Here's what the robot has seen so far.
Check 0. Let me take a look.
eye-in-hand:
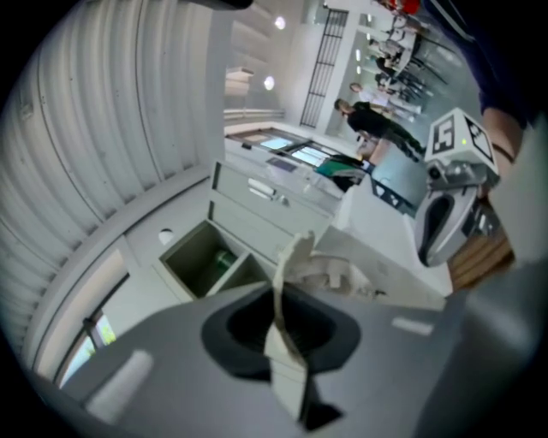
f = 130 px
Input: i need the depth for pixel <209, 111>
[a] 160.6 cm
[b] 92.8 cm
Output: [b] 92.8 cm
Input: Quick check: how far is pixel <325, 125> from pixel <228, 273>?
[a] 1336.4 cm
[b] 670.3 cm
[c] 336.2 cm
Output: [b] 670.3 cm
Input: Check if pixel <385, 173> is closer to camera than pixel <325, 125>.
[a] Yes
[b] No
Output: [a] Yes
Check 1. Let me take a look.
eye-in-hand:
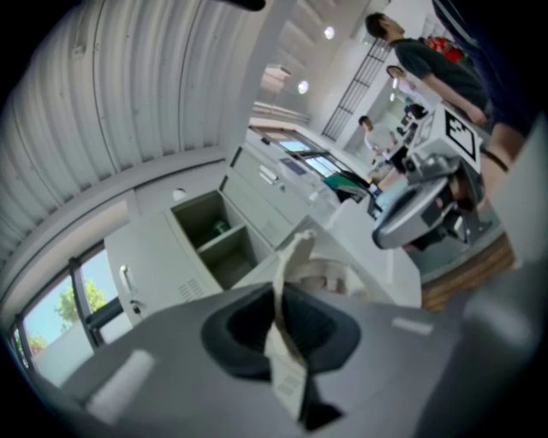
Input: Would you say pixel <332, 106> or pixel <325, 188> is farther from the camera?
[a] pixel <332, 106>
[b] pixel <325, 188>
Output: [a] pixel <332, 106>
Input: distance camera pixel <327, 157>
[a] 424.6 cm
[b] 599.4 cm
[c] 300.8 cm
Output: [a] 424.6 cm
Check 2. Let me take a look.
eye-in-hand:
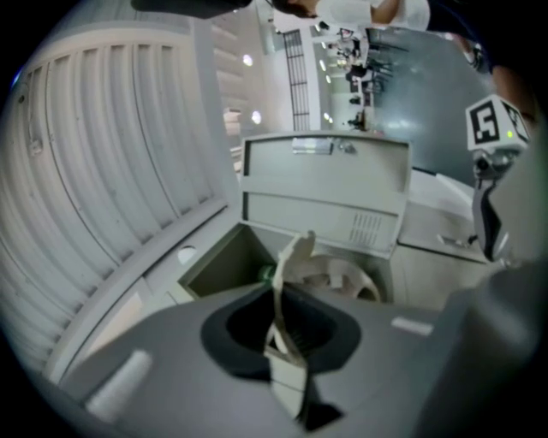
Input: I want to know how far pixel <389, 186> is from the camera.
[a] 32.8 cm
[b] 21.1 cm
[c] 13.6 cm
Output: [b] 21.1 cm
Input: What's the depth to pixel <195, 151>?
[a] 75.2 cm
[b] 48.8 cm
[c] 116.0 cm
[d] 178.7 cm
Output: [c] 116.0 cm
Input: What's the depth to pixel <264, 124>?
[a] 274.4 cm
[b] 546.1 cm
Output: [b] 546.1 cm
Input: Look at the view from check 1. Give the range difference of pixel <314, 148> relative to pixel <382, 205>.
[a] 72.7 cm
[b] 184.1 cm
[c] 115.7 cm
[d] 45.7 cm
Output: [b] 184.1 cm
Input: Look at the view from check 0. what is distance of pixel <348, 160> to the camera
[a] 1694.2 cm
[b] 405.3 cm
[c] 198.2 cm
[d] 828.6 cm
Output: [c] 198.2 cm
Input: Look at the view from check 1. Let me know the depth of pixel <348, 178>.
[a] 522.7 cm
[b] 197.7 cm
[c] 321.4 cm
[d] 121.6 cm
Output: [b] 197.7 cm
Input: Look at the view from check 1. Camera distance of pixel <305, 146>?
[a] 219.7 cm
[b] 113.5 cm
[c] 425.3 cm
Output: [c] 425.3 cm
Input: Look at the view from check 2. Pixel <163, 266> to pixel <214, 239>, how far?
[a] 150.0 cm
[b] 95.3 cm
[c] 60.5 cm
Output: [b] 95.3 cm
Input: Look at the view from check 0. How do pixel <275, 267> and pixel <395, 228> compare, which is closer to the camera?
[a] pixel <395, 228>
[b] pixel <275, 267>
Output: [b] pixel <275, 267>
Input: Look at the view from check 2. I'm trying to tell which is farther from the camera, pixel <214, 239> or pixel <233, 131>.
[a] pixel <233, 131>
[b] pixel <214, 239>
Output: [a] pixel <233, 131>
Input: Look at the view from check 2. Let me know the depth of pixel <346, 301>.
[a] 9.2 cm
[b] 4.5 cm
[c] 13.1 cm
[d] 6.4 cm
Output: [d] 6.4 cm
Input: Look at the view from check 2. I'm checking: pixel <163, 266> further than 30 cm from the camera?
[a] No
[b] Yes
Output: [b] Yes
